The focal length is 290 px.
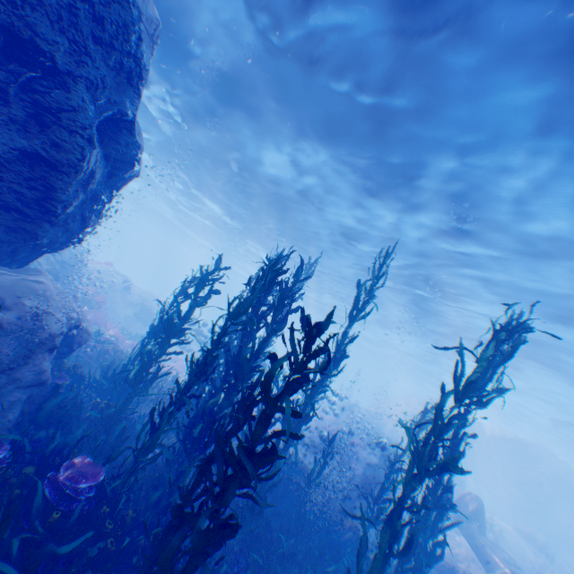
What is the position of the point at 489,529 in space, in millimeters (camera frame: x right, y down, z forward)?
(13686, 16418, 19422)

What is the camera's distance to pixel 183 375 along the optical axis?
19.4m

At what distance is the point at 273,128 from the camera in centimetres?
1247

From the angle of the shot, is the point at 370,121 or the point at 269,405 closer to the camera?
the point at 269,405

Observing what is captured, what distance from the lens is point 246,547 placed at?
697cm

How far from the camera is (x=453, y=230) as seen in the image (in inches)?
476

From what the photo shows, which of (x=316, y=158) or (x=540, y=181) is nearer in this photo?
(x=540, y=181)

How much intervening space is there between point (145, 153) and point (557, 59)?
25657 mm

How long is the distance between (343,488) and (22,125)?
74.3 feet

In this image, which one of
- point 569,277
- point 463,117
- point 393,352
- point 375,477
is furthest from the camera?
point 393,352

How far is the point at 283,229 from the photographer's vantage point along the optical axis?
72.9ft

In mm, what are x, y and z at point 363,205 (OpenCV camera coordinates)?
(3732, -3951, 13969)

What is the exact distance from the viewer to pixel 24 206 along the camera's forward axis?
6273 mm

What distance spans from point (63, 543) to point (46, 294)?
15.7ft

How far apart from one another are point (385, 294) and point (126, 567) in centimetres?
2139

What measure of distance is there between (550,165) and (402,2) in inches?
223

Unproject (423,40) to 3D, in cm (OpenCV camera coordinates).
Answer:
(325, -585, 682)

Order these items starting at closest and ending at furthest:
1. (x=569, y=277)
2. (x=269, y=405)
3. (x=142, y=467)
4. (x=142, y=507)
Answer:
(x=269, y=405) → (x=142, y=467) → (x=142, y=507) → (x=569, y=277)

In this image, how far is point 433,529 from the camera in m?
7.21

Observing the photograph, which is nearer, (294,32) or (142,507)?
(142,507)

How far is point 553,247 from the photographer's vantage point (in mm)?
10109

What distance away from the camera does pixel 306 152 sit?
12.7 meters

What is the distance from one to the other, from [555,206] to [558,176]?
1.24 metres
